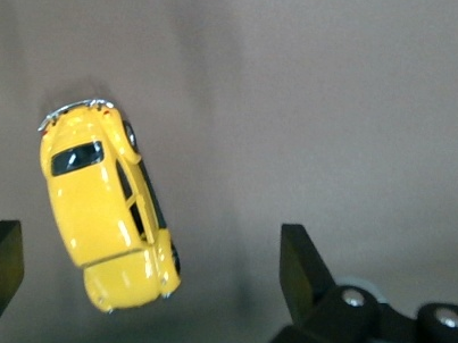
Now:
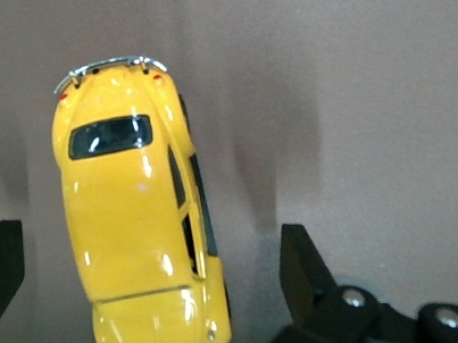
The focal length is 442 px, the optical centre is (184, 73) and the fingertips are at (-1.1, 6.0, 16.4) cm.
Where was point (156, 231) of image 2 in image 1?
[113, 217]
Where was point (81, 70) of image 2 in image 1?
[55, 114]
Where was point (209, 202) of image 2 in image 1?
[159, 189]
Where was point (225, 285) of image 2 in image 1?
[173, 247]
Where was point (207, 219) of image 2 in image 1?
[155, 202]
